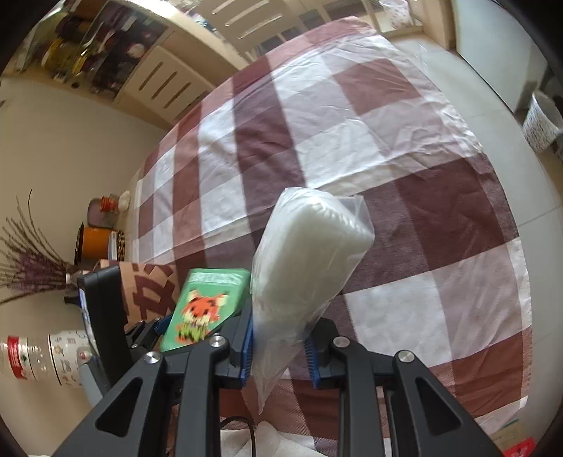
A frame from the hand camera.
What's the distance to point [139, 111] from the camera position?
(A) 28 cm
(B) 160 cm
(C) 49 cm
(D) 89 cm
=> D
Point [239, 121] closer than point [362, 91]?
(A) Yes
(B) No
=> B
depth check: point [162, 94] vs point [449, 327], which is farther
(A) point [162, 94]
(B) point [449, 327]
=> A
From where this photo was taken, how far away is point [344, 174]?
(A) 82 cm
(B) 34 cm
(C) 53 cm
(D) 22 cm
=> D
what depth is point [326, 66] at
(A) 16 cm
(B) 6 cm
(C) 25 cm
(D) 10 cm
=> C
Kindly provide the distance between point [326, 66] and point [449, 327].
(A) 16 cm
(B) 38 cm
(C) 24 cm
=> B
